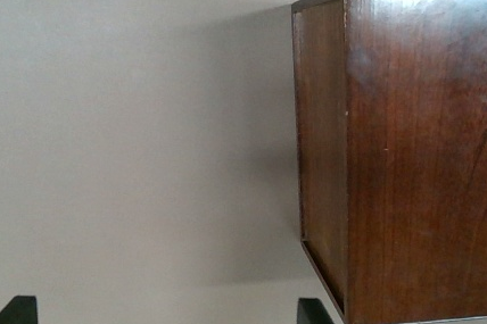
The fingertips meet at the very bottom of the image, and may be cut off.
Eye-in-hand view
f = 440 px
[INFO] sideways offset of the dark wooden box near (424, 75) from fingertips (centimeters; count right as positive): +22.1
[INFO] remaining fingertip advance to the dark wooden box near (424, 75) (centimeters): 24.8
